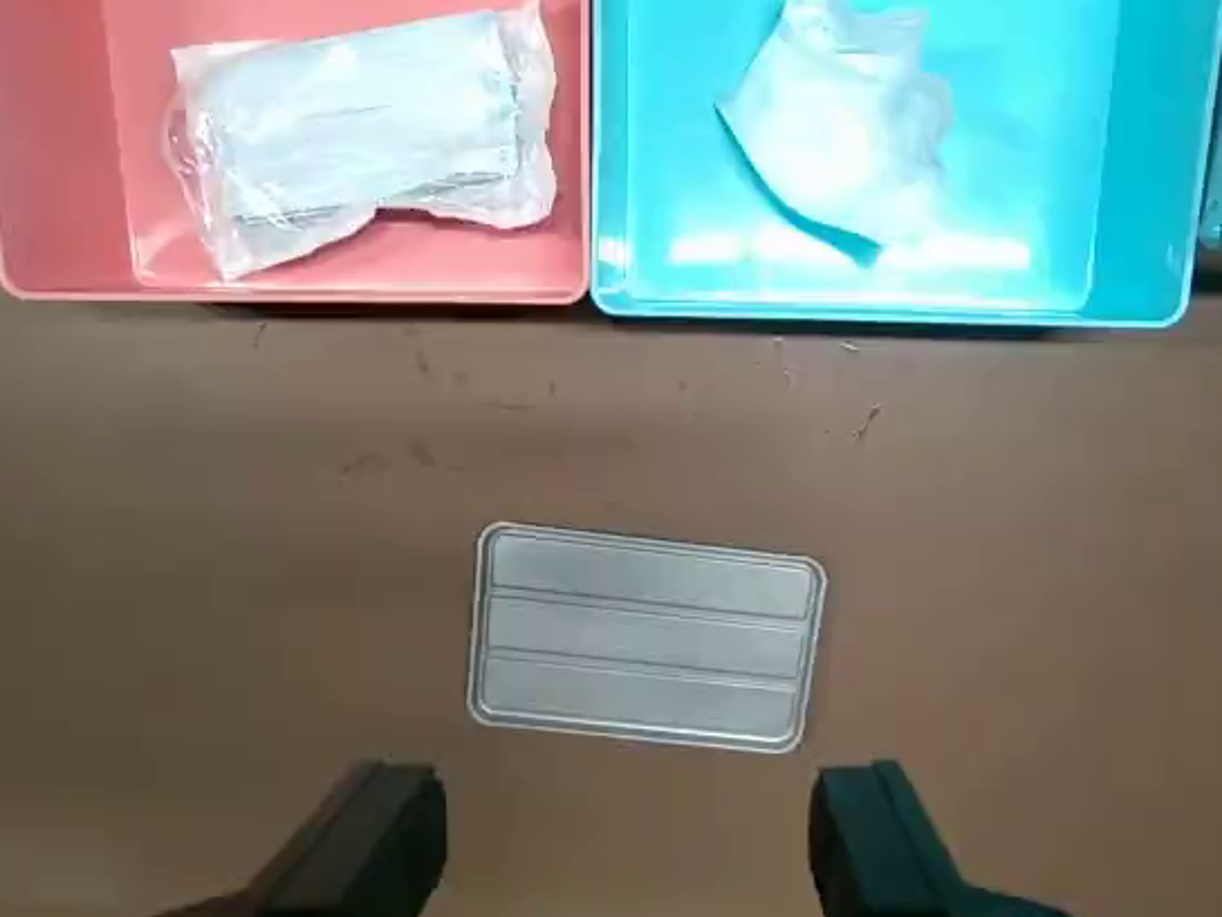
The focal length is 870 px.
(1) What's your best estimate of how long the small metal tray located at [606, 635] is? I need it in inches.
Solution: Looks like 9.4 in.
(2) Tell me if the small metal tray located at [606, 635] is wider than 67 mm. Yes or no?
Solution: Yes
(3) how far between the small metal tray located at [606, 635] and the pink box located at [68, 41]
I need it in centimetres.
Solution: Just about 48.2 cm.
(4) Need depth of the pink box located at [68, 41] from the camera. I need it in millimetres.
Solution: Depth: 501 mm.
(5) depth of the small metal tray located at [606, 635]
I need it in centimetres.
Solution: Depth: 60.5 cm.
